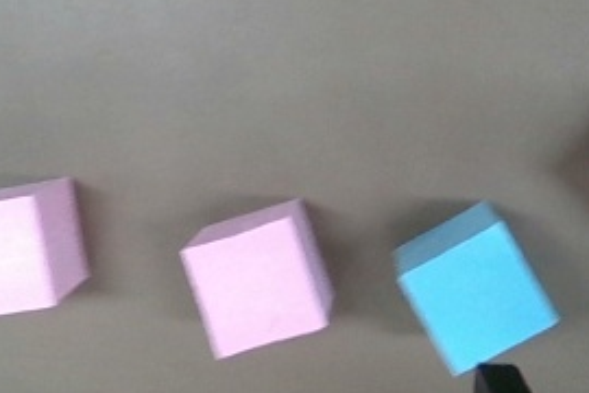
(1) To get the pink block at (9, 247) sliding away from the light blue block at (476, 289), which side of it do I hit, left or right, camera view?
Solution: Right
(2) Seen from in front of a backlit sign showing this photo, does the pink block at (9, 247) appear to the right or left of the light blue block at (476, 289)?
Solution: Left
